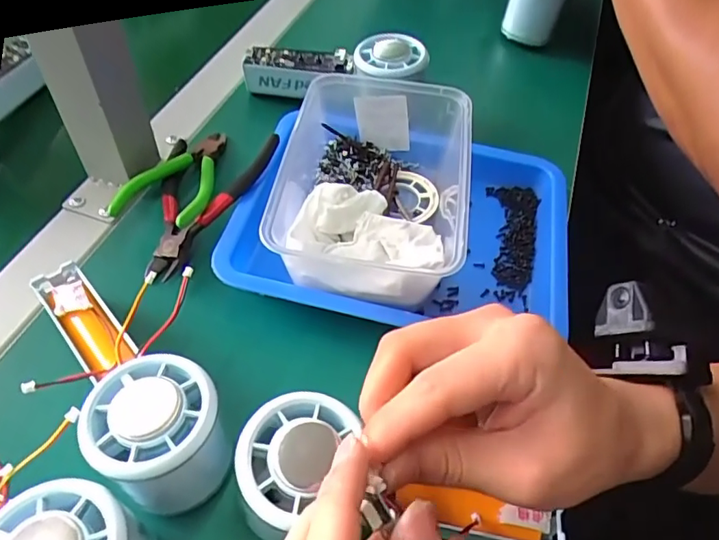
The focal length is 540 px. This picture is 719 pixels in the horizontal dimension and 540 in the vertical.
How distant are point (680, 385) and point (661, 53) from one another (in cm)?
27.1

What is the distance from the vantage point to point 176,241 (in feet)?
1.139

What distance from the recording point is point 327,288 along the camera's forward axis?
0.319m

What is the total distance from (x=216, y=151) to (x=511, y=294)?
241mm

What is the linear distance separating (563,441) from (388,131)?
0.272 meters

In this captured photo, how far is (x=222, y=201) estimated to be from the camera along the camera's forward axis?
1.149 feet

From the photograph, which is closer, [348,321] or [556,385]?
[556,385]

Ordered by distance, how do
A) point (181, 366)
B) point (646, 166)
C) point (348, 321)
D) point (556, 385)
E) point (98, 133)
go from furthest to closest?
point (646, 166) > point (98, 133) > point (348, 321) > point (181, 366) > point (556, 385)

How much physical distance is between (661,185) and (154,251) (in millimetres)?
496

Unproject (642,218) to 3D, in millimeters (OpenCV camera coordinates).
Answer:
(293, -54, 556)

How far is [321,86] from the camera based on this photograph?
38.2 cm

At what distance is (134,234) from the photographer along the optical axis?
37.1 centimetres

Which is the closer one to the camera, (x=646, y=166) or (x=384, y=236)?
(x=384, y=236)

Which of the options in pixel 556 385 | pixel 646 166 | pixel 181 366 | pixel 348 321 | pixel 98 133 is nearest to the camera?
pixel 556 385

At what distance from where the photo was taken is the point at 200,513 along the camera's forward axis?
261 millimetres

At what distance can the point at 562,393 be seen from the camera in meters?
0.201

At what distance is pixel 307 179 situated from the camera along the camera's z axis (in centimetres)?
38.0

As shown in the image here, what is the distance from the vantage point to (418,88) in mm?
379

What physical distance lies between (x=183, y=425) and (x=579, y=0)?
0.492 metres

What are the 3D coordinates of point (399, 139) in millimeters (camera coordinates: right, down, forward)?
(31, -100, 412)

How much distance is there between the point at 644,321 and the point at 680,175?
37.4 centimetres

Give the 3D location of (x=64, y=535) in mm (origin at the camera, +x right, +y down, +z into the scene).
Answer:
(-111, 100, 203)

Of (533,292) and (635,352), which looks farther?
(533,292)
